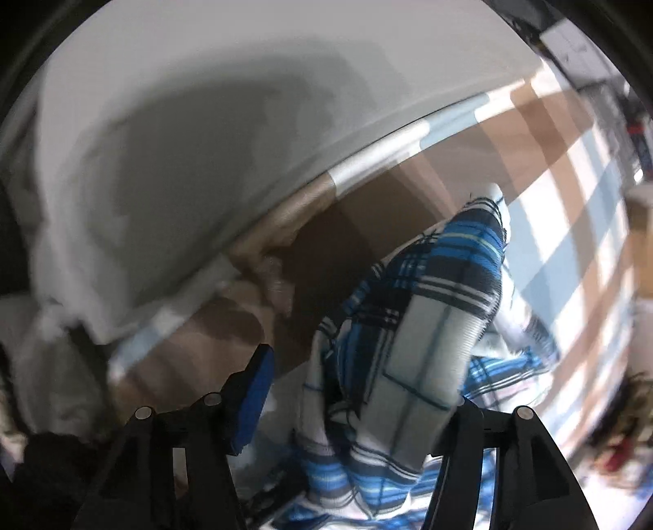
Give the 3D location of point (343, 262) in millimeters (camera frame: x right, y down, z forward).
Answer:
(7, -9, 150)

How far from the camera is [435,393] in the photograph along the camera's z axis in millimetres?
68

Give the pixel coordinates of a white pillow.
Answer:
(183,122)

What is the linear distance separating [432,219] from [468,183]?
4.4 cm

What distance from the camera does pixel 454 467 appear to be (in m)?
0.04

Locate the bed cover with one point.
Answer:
(571, 196)

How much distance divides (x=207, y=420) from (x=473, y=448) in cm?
8.2

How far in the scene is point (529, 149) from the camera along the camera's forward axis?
159 millimetres

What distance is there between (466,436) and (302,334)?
0.11 metres

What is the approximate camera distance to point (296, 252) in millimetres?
144

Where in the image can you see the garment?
[440,285]

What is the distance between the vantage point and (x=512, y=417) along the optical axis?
6.1cm

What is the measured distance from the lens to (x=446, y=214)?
155 mm

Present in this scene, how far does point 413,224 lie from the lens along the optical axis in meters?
0.15

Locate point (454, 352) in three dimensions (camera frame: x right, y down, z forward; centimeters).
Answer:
(3.8, 2.3, 6.9)

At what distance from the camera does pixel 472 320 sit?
0.07 m
